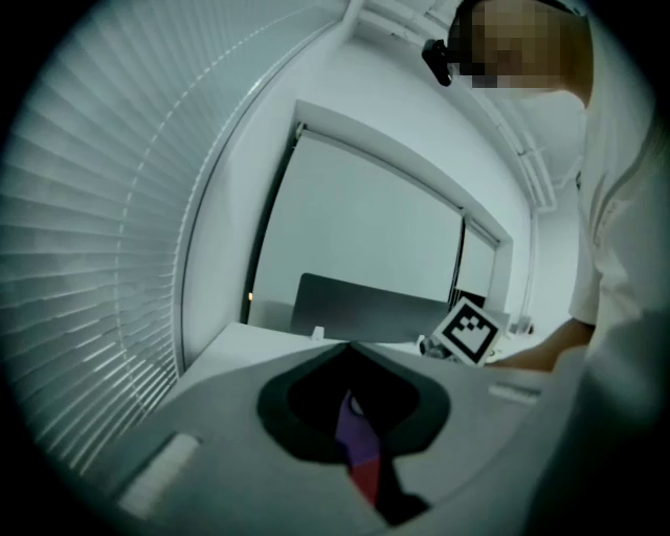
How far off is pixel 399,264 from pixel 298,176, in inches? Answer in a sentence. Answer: The actual distance between pixel 298,176 and pixel 399,264 is close to 28.8in.
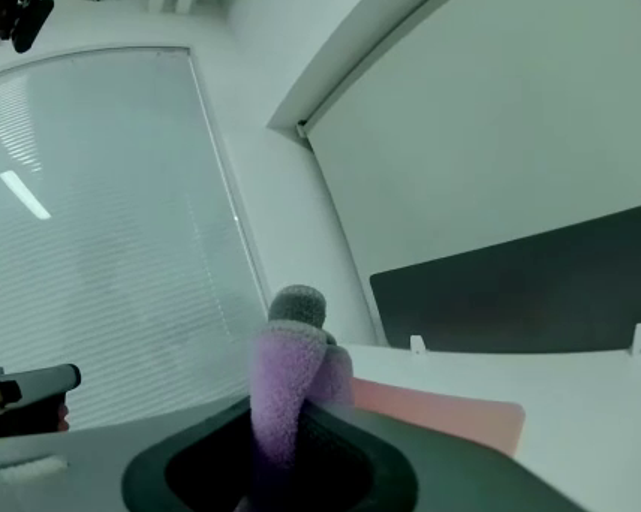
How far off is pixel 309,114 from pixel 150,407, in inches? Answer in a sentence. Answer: The actual distance between pixel 150,407 and pixel 309,114 is close to 51.5in.
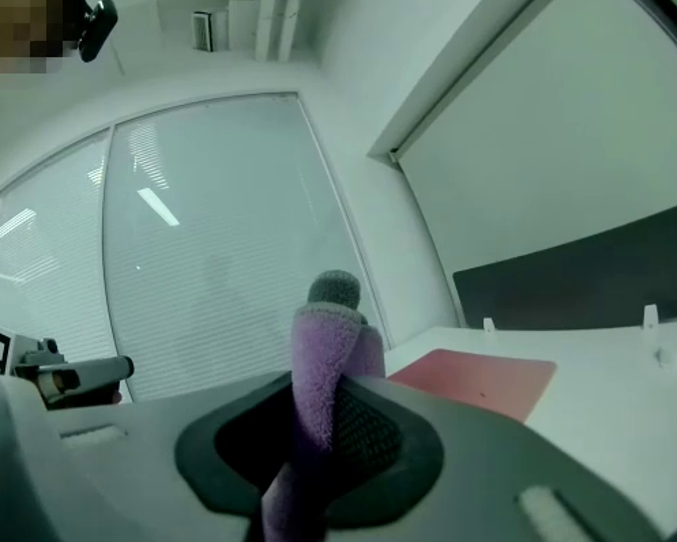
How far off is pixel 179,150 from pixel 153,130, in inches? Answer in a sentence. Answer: The actual distance between pixel 153,130 and pixel 179,150 is close to 11.1in.
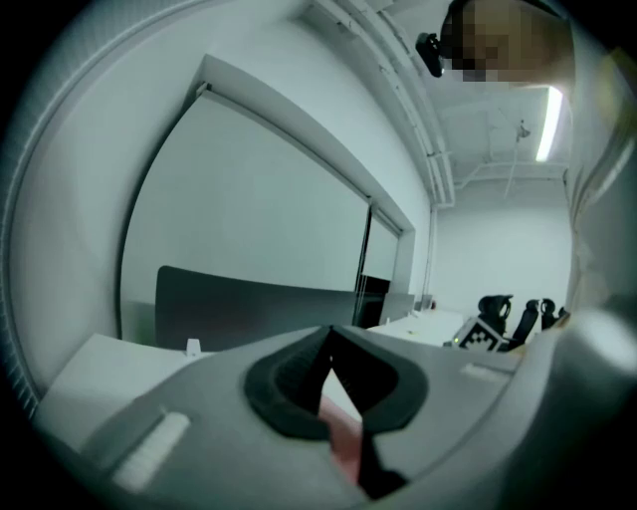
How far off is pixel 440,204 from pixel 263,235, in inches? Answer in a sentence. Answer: The actual distance between pixel 263,235 and pixel 440,204 is close to 128.9in.
